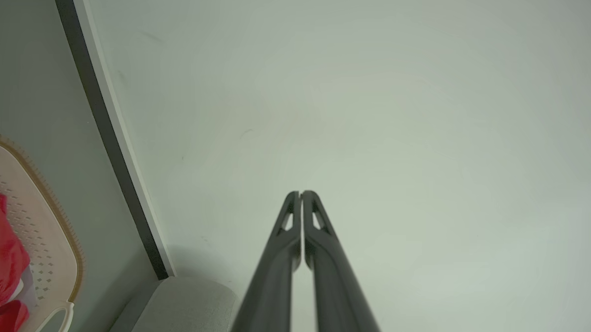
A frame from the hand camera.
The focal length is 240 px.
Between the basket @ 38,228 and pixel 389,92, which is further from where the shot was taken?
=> pixel 389,92
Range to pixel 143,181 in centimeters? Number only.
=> 66.6
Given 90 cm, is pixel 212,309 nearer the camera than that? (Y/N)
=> Y.
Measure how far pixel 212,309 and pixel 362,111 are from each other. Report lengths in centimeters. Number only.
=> 63.3
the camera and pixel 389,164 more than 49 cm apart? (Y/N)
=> Y.
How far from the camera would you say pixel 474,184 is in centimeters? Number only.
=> 65.1
